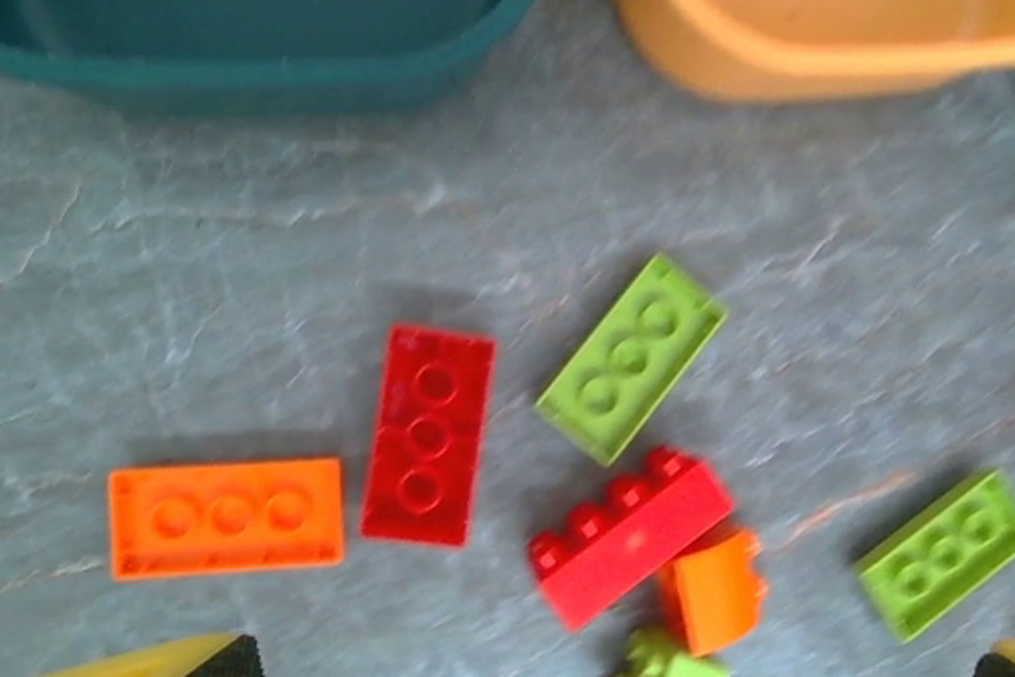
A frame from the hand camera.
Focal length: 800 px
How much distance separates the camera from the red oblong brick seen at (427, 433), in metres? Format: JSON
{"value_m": 0.238}
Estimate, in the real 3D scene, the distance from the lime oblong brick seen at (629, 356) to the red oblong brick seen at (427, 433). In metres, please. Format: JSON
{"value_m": 0.070}
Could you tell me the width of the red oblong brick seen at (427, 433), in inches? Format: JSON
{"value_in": 1.2}
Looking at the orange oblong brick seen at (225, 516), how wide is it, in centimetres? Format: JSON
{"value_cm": 3.2}
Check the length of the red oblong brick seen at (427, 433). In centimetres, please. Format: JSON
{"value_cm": 6.3}
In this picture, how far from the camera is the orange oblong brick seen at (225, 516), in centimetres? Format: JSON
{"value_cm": 23.5}
